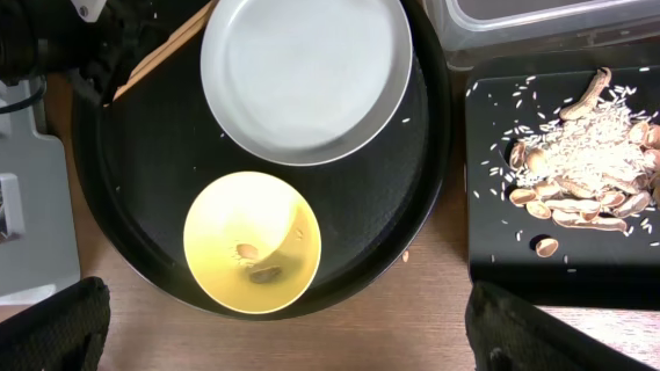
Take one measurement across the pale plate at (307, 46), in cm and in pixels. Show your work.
Actual size ~ 18.8 cm
Opposite edges: (201, 59), (411, 59)
Size in pixels = 411 - 201 = 210 px
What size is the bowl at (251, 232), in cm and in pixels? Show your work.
Actual size ~ 11.6 cm
Opposite edges: (252, 172), (252, 313)
Size in pixels = 313 - 172 = 141 px
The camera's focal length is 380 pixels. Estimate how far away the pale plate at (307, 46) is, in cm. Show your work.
Depth = focal length * actual size / size in pixels = 380 * 18.8 / 210 = 34.0 cm
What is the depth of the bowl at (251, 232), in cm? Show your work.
Depth = focal length * actual size / size in pixels = 380 * 11.6 / 141 = 31.3 cm
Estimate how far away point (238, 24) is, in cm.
35.7
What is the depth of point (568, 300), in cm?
29.2
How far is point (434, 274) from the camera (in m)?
0.33
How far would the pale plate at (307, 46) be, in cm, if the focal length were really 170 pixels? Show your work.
Depth = focal length * actual size / size in pixels = 170 * 18.8 / 210 = 15.2 cm
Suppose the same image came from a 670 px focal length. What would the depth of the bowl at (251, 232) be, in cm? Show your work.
Depth = focal length * actual size / size in pixels = 670 * 11.6 / 141 = 55.1 cm
